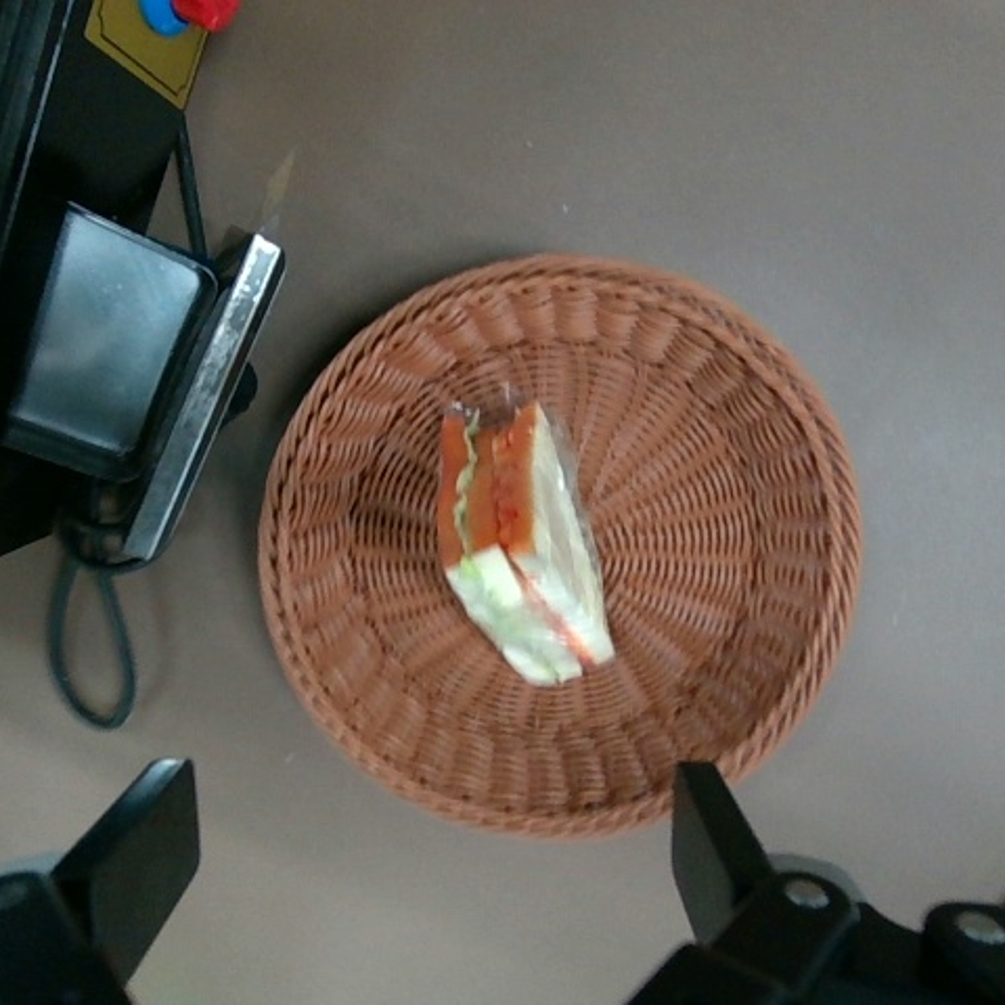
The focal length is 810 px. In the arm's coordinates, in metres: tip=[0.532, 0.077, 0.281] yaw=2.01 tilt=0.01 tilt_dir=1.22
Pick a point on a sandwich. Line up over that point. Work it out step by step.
Sandwich: at (518, 543)
Where the gripper would land: (466, 575)
Gap right in the picture ≈ 0.020 m
Gap up in the picture ≈ 0.014 m
Picture right, in the arm's axes = (cos(yaw), sin(yaw)) = (cos(2.01), sin(2.01)) = (-0.425, 0.905)
Picture up, in the arm's axes = (-sin(yaw), cos(yaw)) = (-0.905, -0.425)
Move = gap right × picture right + gap up × picture up = 0.020 × (-0.425, 0.905) + 0.014 × (-0.905, -0.425) = (-0.021, 0.012) m
New position = tip + move = (0.532, 0.077) + (-0.021, 0.012) = (0.511, 0.089) m
Distance to move = √((-0.021)² + 0.012²) = 0.024 m
Lined up to begin with (within 0.02 m)? 0.024 ≥ 0.02, so no
